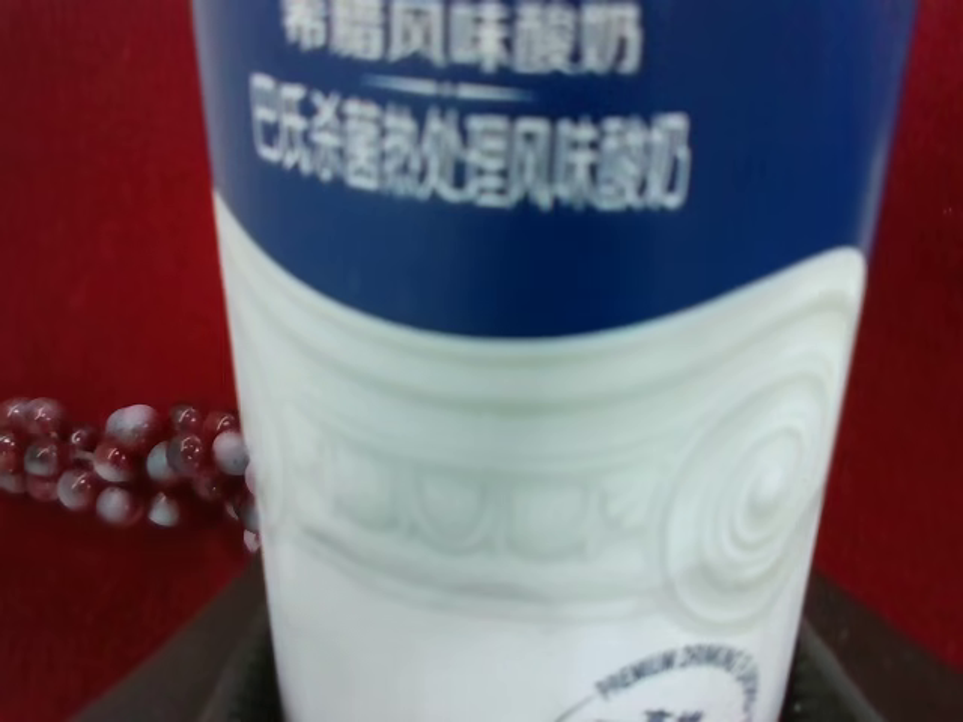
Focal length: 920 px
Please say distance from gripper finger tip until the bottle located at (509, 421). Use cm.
6.0 centimetres
